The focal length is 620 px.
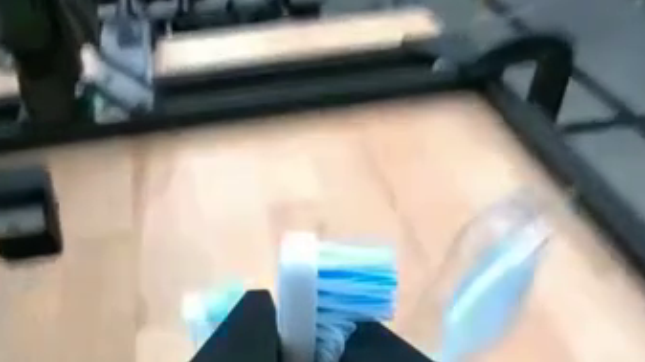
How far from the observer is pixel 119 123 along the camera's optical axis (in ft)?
1.645

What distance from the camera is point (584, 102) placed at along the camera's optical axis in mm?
2166

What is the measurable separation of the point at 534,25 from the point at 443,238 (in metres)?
2.435

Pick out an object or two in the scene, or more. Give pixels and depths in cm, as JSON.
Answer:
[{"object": "blue-and-white toothbrush", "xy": [328, 294], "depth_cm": 9.2}]

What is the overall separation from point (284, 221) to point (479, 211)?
0.439 ft

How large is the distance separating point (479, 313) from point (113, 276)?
224 mm

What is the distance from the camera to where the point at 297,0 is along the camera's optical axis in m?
2.140

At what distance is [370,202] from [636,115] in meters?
1.910

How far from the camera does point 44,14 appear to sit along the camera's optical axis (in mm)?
427

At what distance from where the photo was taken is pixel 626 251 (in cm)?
40.4

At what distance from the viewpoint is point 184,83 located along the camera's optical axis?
0.546 m

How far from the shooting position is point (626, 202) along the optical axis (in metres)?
0.424

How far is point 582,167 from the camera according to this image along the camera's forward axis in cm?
45.4

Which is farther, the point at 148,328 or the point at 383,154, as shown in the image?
the point at 383,154

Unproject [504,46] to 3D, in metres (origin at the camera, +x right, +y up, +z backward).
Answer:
(0.150, 0.113, -0.553)

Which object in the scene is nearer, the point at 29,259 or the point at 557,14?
the point at 29,259

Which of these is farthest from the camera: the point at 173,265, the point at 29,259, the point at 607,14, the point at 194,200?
the point at 607,14

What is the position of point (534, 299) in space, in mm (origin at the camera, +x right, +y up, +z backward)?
(122, -70, -380)
